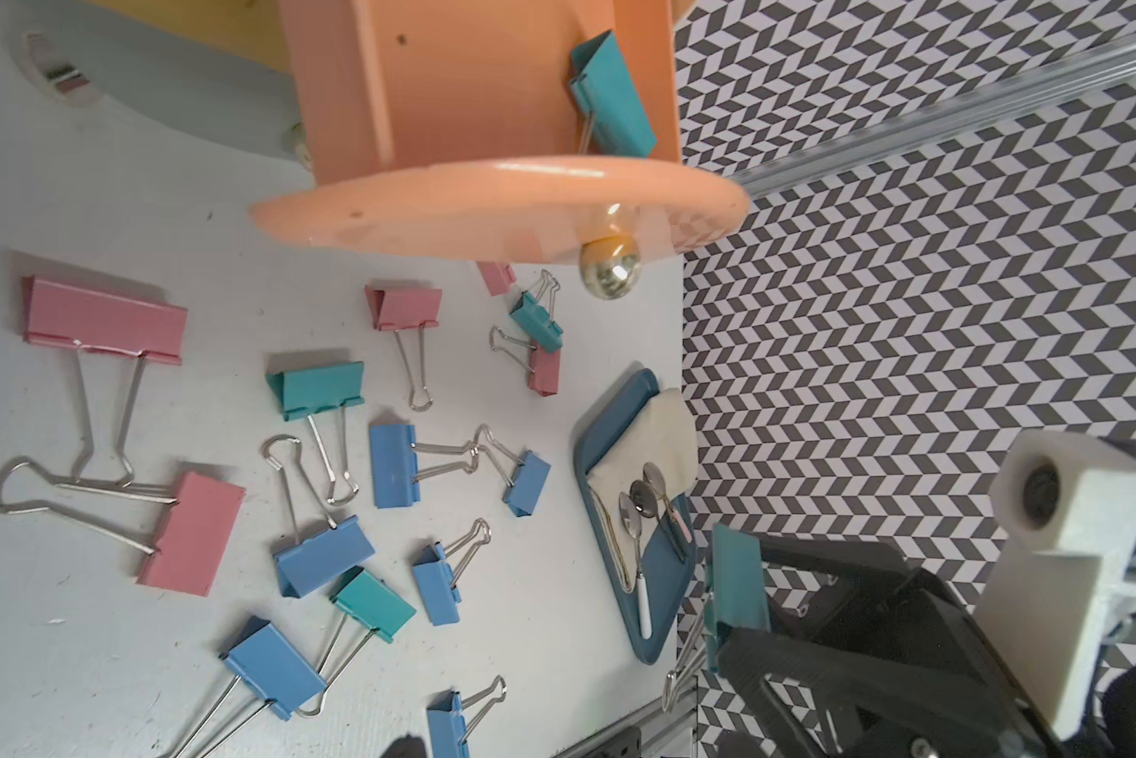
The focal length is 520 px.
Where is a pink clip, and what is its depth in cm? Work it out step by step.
Location: (73, 317)
Edge pixels: (98, 351), (107, 292)
Size in pixels = sqrt((107 - 98)^2 + (351 - 292)^2) = 60 px
Real size ≈ 2.4 cm
Distance = focal length * real size / size in pixels = 520 * 2.4 / 60 = 20.8 cm
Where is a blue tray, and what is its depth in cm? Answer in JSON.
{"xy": [666, 572], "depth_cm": 73.2}
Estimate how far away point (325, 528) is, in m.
0.32
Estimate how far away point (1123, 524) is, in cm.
14.6
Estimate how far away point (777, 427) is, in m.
0.79
